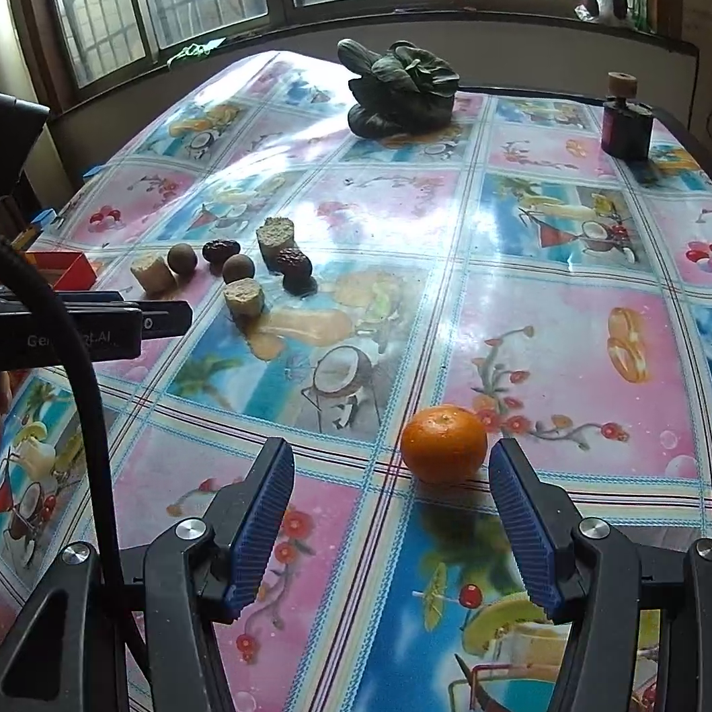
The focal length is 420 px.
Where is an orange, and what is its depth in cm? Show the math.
Position in the image: (443, 440)
Edges: (443, 405), (443, 483)
Span in pixels = 483 - 405 = 78 px
True span ~ 3.0 cm
Depth = focal length * true span / span in pixels = 420 * 3.0 / 78 = 16.2 cm
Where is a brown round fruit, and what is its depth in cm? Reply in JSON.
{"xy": [238, 267], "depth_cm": 25.6}
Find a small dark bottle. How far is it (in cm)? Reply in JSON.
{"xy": [626, 122], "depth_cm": 33.0}
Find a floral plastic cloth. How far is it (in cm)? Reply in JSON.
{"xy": [499, 270], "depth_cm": 25.0}
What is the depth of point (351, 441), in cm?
18.3
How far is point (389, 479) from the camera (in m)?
0.168
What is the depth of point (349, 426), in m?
0.188
